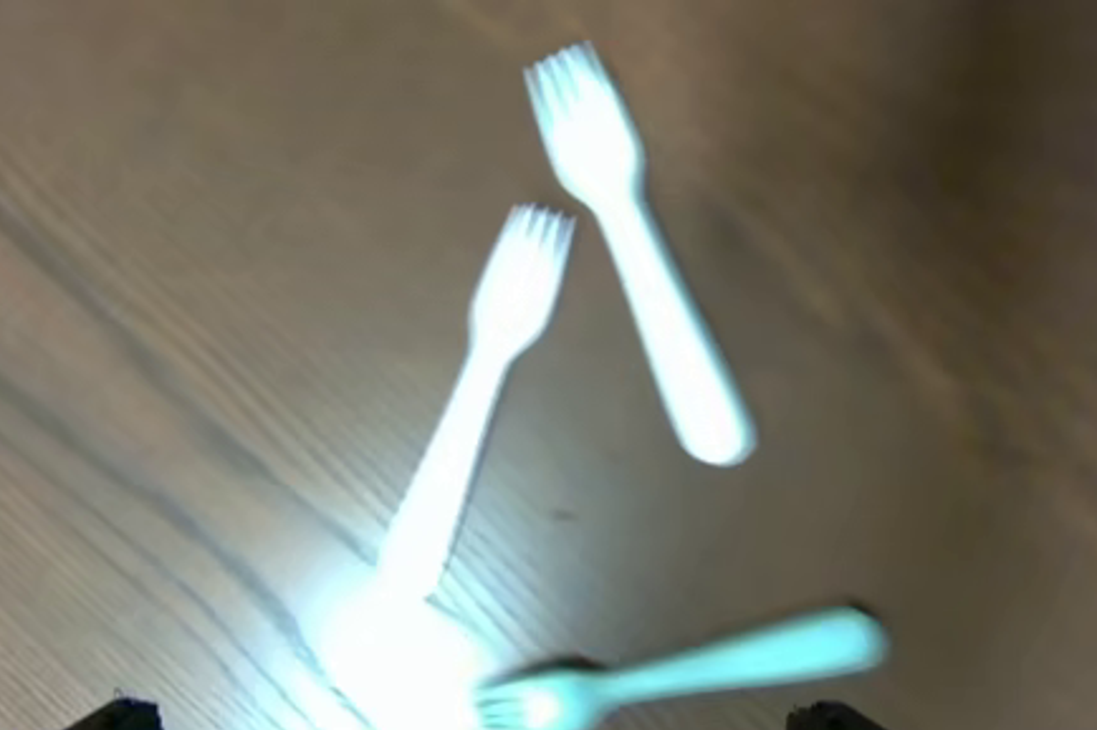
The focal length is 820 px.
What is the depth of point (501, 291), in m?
0.32
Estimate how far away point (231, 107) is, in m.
0.34
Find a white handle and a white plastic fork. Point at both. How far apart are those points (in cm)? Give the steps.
White handle: at (701, 400), depth ≈ 31.1 cm
White plastic fork: at (590, 135), depth ≈ 30.9 cm
Offset in the image plane ≈ 10.9 cm
Depth offset = 31.1 - 30.9 = 0.2 cm
Total distance = √(offset in the image plane² + depth offset²) = √(10.9² + 0.2²) = 10.9 cm
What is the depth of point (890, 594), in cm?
31.0
